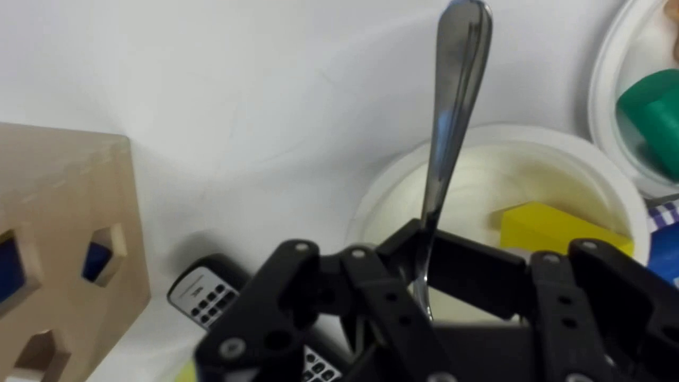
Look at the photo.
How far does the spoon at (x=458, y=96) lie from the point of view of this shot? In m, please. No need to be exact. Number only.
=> 0.13
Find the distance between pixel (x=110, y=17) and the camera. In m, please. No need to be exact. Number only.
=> 0.23
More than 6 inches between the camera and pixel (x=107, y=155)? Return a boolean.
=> true
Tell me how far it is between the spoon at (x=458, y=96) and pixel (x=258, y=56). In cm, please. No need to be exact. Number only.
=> 14
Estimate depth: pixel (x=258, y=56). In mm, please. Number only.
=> 232
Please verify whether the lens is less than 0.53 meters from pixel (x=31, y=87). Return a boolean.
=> true
